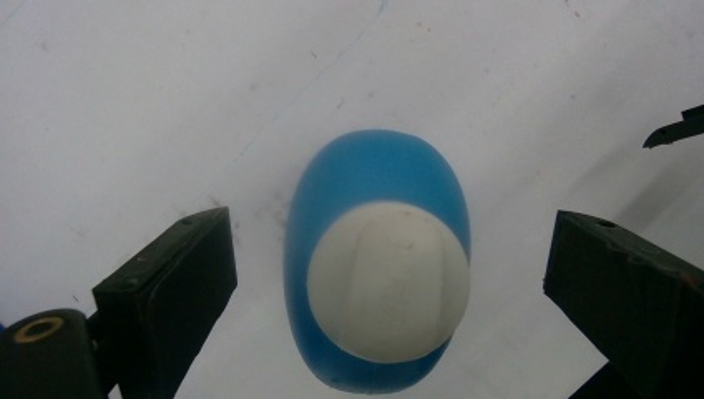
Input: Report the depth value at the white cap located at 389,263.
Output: 61 millimeters
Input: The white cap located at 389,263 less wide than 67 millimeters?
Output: yep
